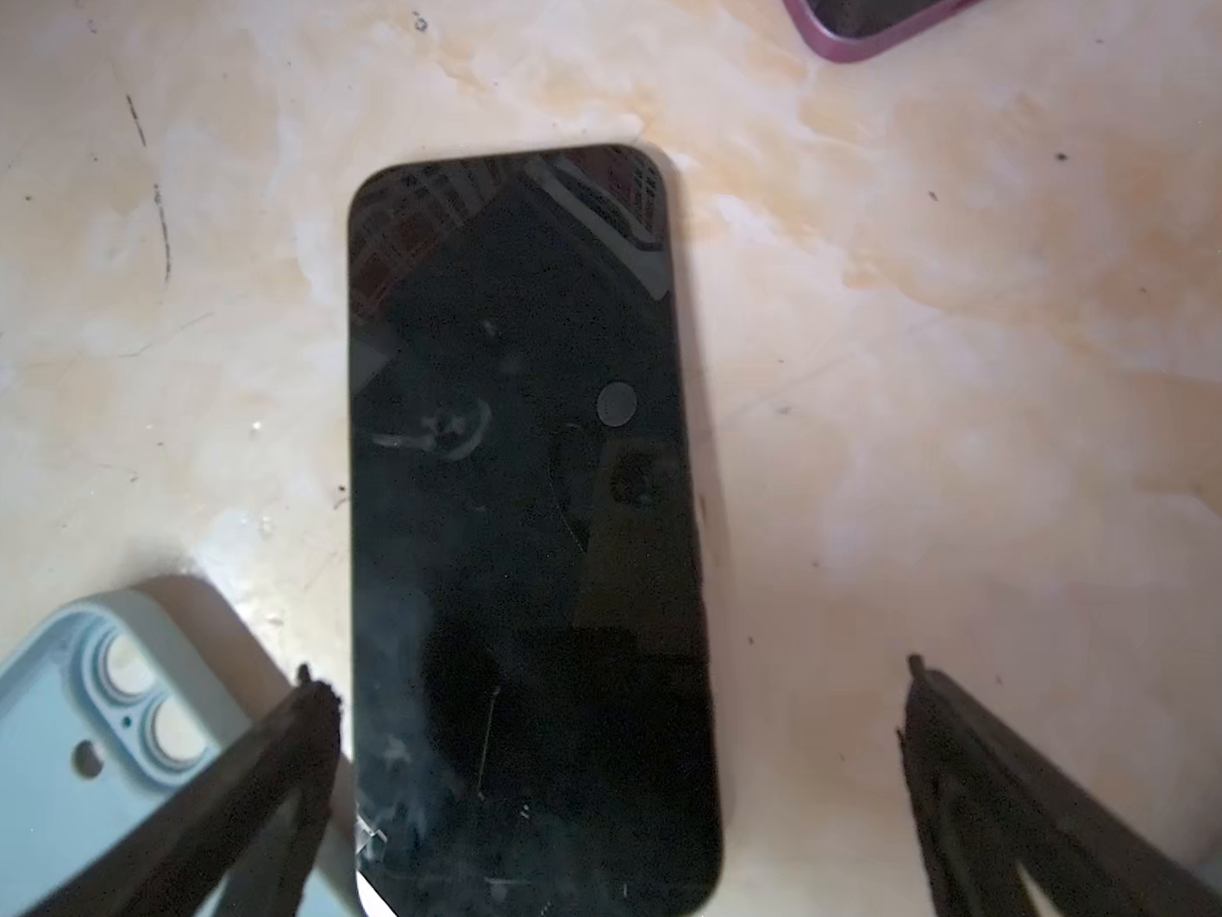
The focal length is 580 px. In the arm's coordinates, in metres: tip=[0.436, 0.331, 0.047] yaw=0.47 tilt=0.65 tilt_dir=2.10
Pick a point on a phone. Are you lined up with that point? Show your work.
Phone: pixel (530, 707)
Going straight down, the gripper lands at: (616, 688)
Error right in the picture: about -0.017 m
Error up in the picture: about -0.003 m
Picture right, in the arm's axes = (cos(yaw), sin(yaw)) = (cos(0.47), sin(0.47)) = (0.892, 0.453)
Picture up, in the arm's axes = (-sin(yaw), cos(yaw)) = (-0.453, 0.892)
Move = error right * picture right + error up * picture up = -0.017 * (0.892, 0.453) + (-0.003) * (-0.453, 0.892) = (-0.014, -0.010) m
Goal = tip + move = (0.436, 0.331) + (-0.014, -0.010) = (0.422, 0.321) m
Length of the move = sqrt((-0.014)^2 + (-0.010)^2) = 0.017 m
Lined up (within 0.02 m)? 0.017 < 0.02, so yes
